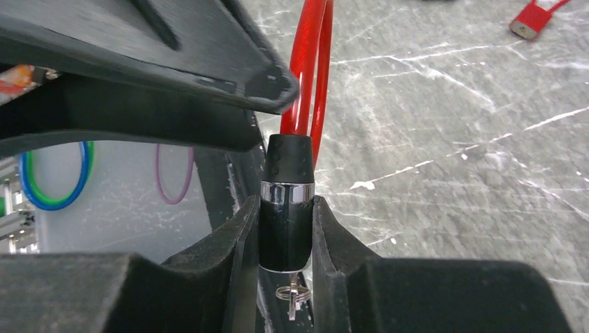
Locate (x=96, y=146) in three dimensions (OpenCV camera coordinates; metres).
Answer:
(-0.388, -0.037, 0.571)

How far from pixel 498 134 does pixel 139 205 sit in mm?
561

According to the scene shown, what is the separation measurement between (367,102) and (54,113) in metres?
0.38

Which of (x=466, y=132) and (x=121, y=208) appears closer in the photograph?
(x=466, y=132)

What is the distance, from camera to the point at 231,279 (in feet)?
0.24

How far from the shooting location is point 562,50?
372mm

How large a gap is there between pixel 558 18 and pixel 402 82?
20.2 centimetres

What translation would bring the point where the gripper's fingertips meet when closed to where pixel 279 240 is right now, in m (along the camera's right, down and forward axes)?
(-0.003, 0.013, -0.022)

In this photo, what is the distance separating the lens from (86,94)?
0.401ft

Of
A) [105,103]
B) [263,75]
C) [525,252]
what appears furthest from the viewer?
[525,252]

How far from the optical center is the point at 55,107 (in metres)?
0.12

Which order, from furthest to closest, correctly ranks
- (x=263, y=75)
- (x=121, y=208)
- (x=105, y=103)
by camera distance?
1. (x=121, y=208)
2. (x=105, y=103)
3. (x=263, y=75)

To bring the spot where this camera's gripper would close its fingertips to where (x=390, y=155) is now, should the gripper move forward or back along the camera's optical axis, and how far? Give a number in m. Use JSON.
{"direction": "forward", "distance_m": 0.266}

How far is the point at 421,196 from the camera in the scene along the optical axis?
0.40 meters

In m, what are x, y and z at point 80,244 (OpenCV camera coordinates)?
(-0.407, 0.147, 0.552)

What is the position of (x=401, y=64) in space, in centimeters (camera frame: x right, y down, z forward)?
(14.4, -14.3, 42.8)

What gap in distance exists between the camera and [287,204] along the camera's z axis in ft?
0.42

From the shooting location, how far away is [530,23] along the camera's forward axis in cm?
36.8

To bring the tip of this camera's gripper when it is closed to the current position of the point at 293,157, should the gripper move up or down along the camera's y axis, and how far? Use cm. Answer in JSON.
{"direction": "up", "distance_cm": 2.2}

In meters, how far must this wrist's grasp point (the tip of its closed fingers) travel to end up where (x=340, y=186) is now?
0.29

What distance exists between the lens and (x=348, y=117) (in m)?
0.44

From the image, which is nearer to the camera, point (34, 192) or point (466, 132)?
point (466, 132)

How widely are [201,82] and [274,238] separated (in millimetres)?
73

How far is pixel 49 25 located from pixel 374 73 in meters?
0.42

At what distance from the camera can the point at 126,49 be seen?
0.243 feet

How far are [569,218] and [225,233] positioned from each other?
1.387ft

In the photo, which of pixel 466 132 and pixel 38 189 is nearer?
pixel 466 132
